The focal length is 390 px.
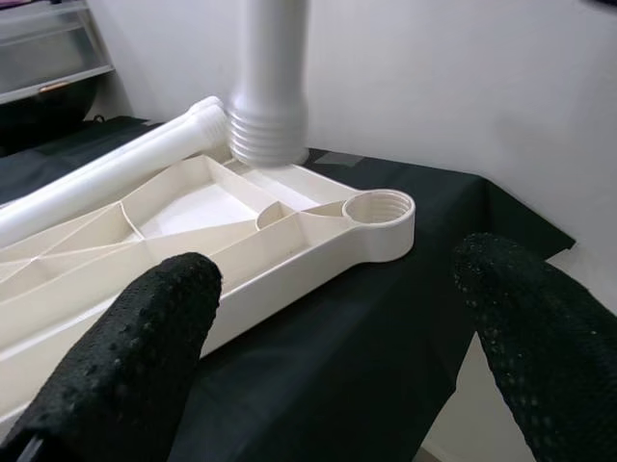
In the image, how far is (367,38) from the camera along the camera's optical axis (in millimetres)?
421

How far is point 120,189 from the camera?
432mm

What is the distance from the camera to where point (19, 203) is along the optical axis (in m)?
0.415

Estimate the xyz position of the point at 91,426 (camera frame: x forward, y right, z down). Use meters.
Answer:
(0.055, -0.031, 0.027)

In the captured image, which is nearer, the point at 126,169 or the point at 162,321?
the point at 162,321

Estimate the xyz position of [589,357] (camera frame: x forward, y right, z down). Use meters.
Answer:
(0.060, 0.043, 0.019)

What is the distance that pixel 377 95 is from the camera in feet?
1.467

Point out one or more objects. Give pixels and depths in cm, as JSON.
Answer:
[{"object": "empty round threaded socket", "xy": [378, 206], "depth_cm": 32.5}]

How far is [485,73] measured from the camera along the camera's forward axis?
1.179 feet

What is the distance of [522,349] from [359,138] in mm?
443

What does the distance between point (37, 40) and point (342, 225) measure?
86.9cm

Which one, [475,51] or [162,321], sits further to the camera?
[475,51]

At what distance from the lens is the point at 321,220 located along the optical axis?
309 millimetres

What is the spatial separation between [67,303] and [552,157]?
0.433m

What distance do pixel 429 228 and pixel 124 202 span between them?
0.992ft

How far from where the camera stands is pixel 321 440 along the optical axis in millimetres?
236

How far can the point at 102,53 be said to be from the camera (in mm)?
867

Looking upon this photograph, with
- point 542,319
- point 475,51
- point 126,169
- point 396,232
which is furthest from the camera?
point 126,169
